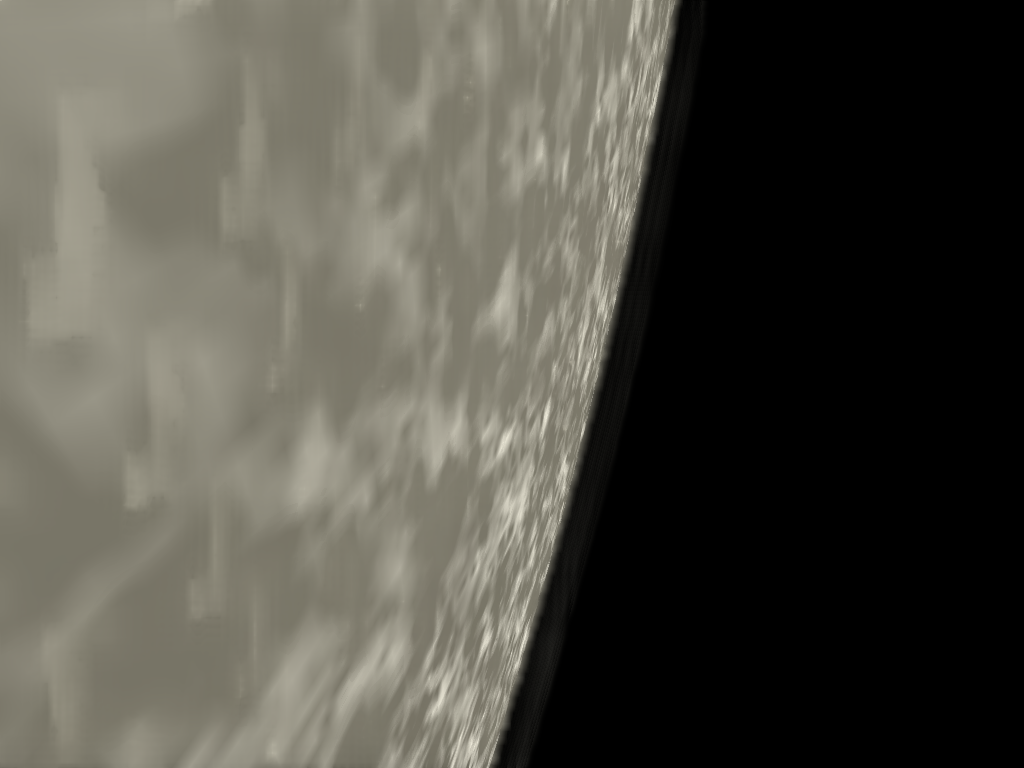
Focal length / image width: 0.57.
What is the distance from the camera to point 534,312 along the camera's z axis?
1.419ft

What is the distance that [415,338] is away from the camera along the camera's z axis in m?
0.246

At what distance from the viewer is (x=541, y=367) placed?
19.75 inches

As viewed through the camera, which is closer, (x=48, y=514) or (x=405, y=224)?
(x=48, y=514)

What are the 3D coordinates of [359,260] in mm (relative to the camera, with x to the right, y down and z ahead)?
(-49, -40, 191)

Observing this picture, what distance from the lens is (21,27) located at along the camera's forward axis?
0.088m

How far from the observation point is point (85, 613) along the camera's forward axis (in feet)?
0.403

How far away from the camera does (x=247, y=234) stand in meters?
0.141

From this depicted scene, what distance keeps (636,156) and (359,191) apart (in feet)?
2.142

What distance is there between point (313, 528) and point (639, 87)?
0.620 meters

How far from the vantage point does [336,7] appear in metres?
0.153

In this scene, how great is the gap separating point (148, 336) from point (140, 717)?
9.6cm

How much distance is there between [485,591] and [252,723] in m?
0.315

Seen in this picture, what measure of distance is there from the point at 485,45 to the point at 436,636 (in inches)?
13.24

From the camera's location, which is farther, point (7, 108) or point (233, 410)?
point (233, 410)

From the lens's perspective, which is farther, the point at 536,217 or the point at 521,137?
the point at 536,217

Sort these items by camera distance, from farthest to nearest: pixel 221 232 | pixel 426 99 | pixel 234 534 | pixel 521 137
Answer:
1. pixel 521 137
2. pixel 426 99
3. pixel 234 534
4. pixel 221 232

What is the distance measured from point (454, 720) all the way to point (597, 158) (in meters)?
0.498

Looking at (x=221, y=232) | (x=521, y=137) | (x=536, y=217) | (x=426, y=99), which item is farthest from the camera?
(x=536, y=217)

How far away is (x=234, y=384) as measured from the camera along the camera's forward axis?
5.87 inches

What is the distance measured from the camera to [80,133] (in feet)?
0.326

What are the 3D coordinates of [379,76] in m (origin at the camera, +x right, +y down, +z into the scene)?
(-0.040, -0.092, 0.178)

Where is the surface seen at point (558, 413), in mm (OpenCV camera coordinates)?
(50, 32, 643)
